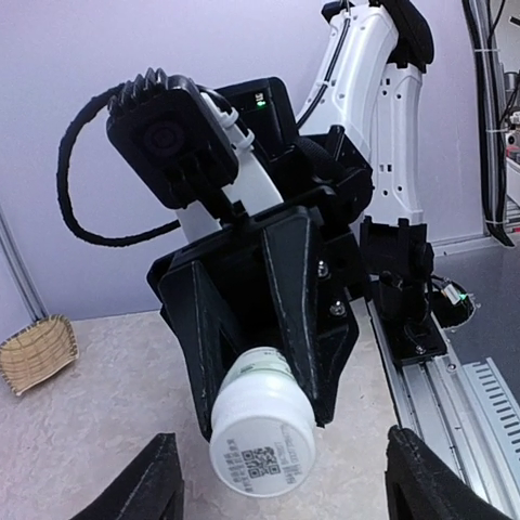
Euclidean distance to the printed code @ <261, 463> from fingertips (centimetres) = 1.3
